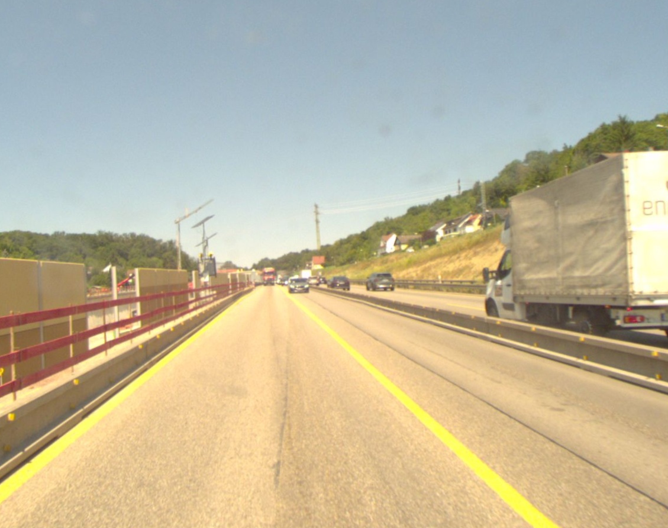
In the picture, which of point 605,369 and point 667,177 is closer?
point 605,369

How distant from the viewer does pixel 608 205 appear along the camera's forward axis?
388 inches

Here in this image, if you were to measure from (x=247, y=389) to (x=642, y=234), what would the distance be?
6.51 meters

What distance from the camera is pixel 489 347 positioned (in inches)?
467

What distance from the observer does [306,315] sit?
21528 mm

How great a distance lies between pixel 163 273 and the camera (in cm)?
4036

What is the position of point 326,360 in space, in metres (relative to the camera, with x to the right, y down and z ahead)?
(-0.22, 1.87, 10.36)

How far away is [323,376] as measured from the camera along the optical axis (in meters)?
8.78

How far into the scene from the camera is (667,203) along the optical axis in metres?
8.52

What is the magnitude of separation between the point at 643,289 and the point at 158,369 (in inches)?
320

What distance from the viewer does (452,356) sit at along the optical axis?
1058 cm

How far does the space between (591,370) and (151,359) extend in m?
7.24

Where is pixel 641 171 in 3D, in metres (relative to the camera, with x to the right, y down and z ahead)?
(4.60, -1.40, 8.99)

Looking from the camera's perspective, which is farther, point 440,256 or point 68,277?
point 440,256

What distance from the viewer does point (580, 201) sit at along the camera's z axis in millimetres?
10650

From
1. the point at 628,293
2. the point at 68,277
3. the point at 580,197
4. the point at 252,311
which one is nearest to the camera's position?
the point at 628,293

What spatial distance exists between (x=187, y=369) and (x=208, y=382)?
1.37 m

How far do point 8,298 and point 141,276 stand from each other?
17657 millimetres

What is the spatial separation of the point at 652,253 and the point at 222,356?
779cm

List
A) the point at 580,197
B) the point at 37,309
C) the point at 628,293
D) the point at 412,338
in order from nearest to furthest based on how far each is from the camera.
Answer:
the point at 628,293
the point at 580,197
the point at 412,338
the point at 37,309

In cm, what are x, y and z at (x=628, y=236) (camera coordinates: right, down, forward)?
(460, -42, 935)

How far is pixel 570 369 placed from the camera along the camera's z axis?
858 cm

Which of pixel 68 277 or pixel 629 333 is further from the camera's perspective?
pixel 68 277
